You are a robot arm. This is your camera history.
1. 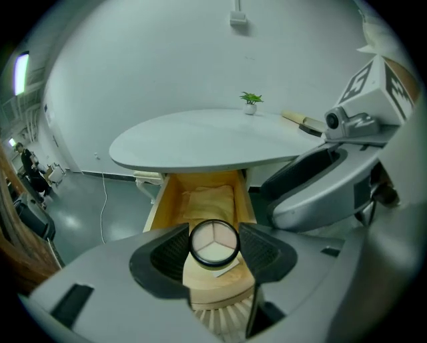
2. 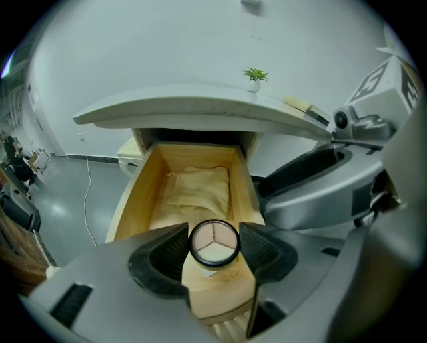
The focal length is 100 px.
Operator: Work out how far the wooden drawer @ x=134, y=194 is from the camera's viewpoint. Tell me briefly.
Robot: Roughly 15.5 cm.
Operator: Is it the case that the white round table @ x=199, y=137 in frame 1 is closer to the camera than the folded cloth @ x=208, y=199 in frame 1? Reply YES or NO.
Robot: YES
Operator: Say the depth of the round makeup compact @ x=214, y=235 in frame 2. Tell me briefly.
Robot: Approximately 8.9 cm.
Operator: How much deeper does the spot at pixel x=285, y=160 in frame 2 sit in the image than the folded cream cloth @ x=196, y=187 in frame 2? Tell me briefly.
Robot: The spot at pixel x=285, y=160 in frame 2 sits 61.8 cm further back.
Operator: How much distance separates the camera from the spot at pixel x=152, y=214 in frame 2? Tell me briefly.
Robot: The spot at pixel x=152, y=214 in frame 2 sits about 21.9 cm away.
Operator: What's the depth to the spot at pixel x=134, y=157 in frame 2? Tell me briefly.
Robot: 54.4 cm.
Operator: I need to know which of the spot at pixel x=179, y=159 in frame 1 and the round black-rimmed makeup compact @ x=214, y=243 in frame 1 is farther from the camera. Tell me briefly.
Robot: the spot at pixel x=179, y=159 in frame 1
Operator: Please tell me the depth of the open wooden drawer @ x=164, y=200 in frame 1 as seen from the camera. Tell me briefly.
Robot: Close to 24.7 cm.
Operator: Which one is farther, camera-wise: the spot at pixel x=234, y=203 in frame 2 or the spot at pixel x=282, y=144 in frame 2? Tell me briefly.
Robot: The spot at pixel x=282, y=144 in frame 2 is the more distant one.
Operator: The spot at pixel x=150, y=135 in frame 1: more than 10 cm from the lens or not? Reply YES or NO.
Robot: YES
